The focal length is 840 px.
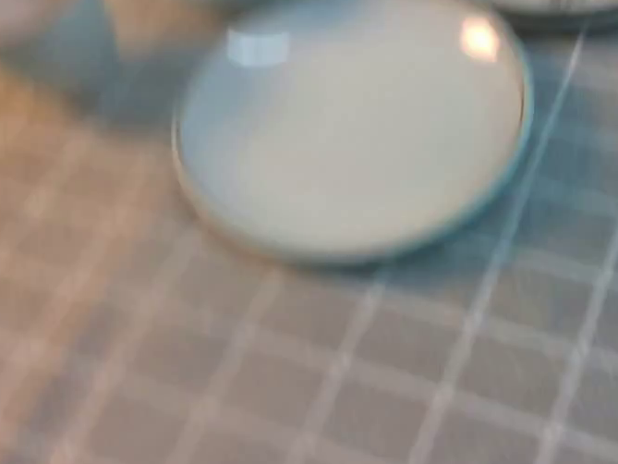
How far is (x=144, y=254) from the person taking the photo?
42.7 centimetres

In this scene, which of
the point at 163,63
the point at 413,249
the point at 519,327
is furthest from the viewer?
the point at 163,63

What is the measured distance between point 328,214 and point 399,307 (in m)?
0.059

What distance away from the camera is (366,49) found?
455 millimetres

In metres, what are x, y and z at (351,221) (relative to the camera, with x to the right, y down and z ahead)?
(0.020, -0.005, 0.399)

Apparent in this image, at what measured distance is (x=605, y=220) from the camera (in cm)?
37.4

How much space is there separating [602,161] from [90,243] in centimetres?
25.6

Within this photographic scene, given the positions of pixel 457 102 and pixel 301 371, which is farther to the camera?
pixel 457 102

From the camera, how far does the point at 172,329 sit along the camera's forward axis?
0.402 meters

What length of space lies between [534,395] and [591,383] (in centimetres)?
2.4

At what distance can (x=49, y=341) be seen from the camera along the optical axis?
414 millimetres

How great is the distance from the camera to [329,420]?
1.180 feet

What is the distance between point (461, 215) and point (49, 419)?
0.204m

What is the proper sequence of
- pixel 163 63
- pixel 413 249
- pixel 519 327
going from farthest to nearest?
pixel 163 63
pixel 413 249
pixel 519 327

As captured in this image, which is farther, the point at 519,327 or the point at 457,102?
the point at 457,102

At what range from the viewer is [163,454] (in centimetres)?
37.2

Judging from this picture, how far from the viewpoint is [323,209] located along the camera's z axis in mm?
408

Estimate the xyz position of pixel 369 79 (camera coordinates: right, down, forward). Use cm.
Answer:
(3.2, -8.1, 44.5)

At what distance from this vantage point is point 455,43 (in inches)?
17.16

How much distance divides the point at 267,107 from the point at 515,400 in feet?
0.671

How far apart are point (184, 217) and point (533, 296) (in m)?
0.179

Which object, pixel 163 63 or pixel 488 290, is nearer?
pixel 488 290

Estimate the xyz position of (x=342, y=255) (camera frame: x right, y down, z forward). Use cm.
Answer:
(1.5, 1.1, 37.8)
